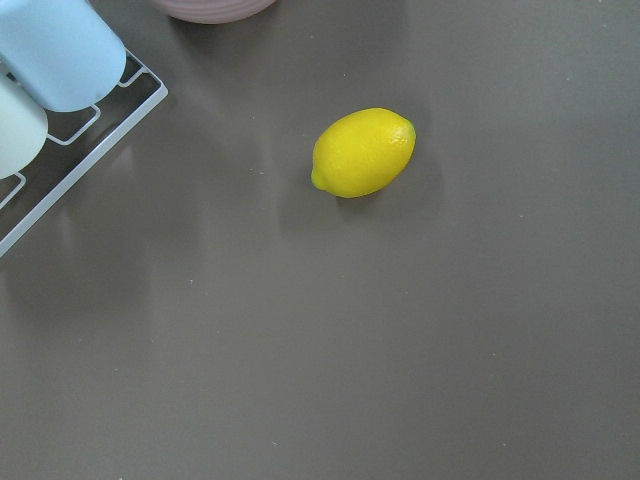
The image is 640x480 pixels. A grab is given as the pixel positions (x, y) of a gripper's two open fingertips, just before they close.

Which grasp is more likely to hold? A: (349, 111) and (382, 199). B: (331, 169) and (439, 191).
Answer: A

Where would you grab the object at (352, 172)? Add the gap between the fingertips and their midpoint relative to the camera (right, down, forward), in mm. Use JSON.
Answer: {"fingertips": [[344, 112], [378, 202]], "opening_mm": 83, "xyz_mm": [34, -71, 384]}

